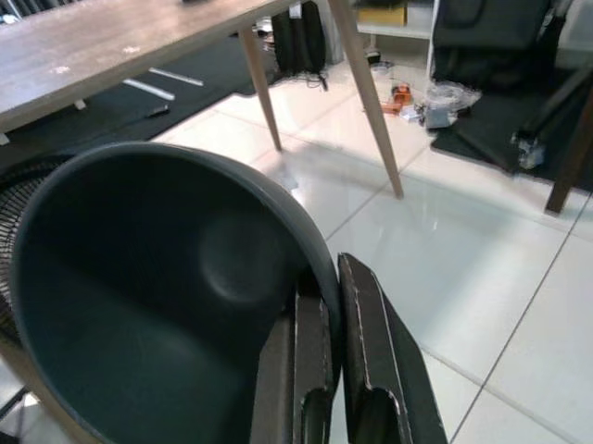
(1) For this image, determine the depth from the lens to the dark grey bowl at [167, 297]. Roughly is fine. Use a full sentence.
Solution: The range from the camera to the dark grey bowl at [167, 297] is 138 millimetres.
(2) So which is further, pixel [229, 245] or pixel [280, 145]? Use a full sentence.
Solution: Seen from the camera, of pixel [229, 245] and pixel [280, 145] the further one is pixel [280, 145].
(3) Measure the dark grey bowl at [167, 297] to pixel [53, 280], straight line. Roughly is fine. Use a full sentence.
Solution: Going straight from the dark grey bowl at [167, 297] to pixel [53, 280] covers 38 millimetres.
